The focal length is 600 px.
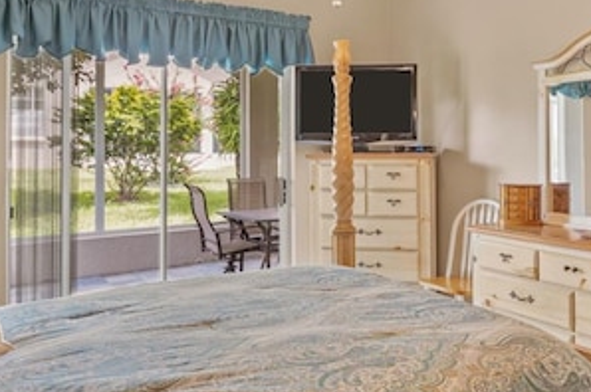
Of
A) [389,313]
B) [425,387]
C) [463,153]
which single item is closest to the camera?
[425,387]

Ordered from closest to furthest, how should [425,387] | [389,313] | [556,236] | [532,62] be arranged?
[425,387]
[389,313]
[556,236]
[532,62]

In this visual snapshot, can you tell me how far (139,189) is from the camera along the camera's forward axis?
13.3 feet

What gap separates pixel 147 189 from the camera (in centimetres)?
408

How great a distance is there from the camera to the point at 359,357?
1392mm

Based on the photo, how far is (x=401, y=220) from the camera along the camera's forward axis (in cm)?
409

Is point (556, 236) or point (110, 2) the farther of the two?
point (110, 2)

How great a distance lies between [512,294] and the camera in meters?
3.07

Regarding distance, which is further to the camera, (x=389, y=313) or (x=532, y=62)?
(x=532, y=62)

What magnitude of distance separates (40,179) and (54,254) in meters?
0.44

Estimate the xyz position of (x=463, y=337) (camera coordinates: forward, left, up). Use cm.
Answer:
(145, -41, -34)

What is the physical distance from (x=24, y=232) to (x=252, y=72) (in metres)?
1.70

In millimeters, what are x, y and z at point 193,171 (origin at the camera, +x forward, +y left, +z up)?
(4223, 651, 176)

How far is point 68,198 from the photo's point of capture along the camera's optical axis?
3834 mm

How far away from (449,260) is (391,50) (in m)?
1.74

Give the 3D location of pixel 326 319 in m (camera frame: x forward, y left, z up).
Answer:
(1.74, -0.10, -0.35)

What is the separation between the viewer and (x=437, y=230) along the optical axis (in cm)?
438

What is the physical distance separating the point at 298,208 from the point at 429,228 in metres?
0.99

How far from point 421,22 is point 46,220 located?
2808mm

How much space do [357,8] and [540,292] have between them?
2.68 metres

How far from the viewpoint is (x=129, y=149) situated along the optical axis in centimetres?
402

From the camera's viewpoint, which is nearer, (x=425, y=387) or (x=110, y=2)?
(x=425, y=387)

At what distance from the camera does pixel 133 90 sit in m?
4.01
